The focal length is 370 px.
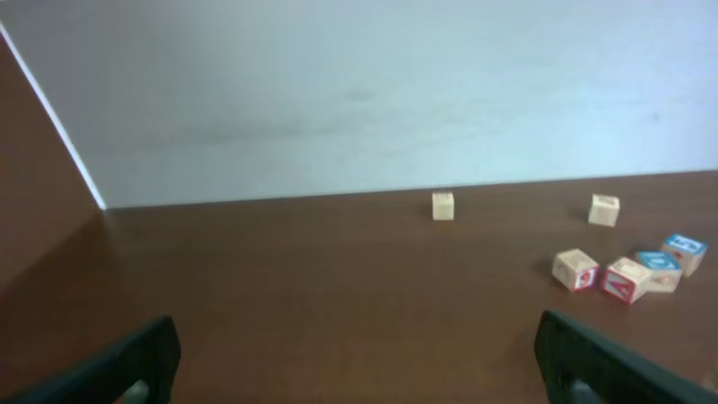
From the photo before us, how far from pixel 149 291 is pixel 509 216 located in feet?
1.634

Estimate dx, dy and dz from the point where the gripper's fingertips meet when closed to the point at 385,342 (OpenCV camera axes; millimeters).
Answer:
(26, 104, 264)

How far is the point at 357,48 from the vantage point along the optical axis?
53.8 cm

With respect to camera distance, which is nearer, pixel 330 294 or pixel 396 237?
pixel 330 294

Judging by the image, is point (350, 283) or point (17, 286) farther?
point (17, 286)

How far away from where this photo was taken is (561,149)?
1.944ft

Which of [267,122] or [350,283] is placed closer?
[350,283]

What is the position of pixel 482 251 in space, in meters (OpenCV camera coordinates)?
(0.156, 0.062, 0.463)

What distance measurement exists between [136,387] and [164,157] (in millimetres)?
665

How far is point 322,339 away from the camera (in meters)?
0.369

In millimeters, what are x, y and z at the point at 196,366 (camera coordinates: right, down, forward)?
(-161, 161, 356)

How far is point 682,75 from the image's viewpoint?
1.709 feet

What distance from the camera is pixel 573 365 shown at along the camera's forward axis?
0.078 metres

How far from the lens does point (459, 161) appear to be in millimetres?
617

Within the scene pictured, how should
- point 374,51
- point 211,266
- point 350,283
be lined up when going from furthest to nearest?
point 374,51 > point 211,266 > point 350,283

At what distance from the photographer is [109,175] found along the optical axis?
686mm

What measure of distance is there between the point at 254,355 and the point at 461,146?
44.0 centimetres

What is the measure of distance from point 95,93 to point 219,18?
26.3 centimetres

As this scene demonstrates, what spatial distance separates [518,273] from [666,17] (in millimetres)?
406

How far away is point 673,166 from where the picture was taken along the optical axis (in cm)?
59.3

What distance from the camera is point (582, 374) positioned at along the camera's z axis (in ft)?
0.246

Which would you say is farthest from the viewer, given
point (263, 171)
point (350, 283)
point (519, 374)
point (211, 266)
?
point (263, 171)

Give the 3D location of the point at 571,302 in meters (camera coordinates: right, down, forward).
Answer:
(0.220, 0.104, 0.377)

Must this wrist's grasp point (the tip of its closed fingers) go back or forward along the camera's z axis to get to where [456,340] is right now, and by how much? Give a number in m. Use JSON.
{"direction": "forward", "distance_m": 0.257}

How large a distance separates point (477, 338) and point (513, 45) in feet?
1.335

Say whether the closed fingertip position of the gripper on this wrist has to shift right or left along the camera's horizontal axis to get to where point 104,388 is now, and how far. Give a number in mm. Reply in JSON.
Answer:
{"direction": "left", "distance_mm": 47}

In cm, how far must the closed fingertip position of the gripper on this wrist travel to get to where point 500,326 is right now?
31.4
